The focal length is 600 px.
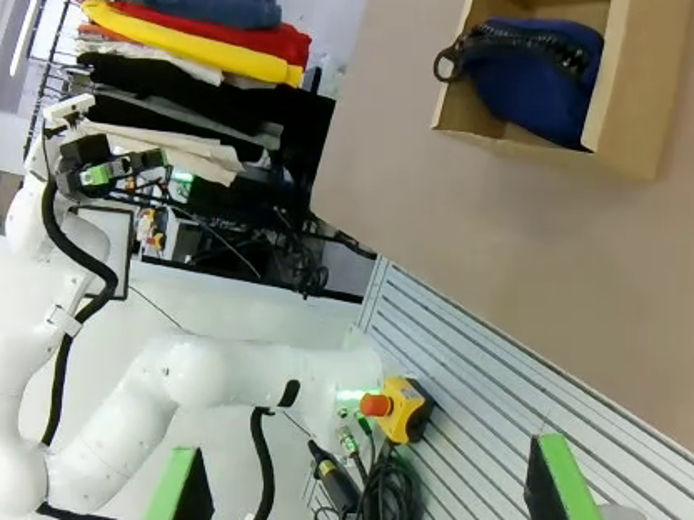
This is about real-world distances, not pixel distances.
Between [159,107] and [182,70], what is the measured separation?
14.4 centimetres

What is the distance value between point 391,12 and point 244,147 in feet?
4.097

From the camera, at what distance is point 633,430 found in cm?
58.3

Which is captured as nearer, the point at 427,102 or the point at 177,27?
the point at 427,102

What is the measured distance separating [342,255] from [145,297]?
1920mm

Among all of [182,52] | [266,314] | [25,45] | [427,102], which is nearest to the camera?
[427,102]

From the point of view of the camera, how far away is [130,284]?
1.186 m

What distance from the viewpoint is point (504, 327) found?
61.3 centimetres

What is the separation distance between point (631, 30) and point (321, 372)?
0.733 meters

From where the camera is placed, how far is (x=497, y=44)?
0.530 m

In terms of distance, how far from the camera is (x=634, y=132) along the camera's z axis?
17.95 inches

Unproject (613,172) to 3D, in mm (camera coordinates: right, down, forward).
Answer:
(244, -82, 517)

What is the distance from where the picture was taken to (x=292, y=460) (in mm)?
1325

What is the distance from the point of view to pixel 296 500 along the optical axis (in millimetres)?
1271

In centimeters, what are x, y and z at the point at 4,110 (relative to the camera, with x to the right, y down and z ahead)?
(-384.0, -169.9, 590.6)

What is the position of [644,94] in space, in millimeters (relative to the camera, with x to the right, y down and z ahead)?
(247, -140, 451)

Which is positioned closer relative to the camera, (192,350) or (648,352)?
(648,352)

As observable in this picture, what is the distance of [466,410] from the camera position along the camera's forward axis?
83.8 centimetres

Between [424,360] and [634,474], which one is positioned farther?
[424,360]

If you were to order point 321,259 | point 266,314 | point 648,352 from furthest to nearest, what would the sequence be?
point 321,259
point 266,314
point 648,352

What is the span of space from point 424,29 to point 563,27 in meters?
0.438

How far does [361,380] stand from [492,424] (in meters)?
0.285

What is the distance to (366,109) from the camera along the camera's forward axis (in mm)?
994
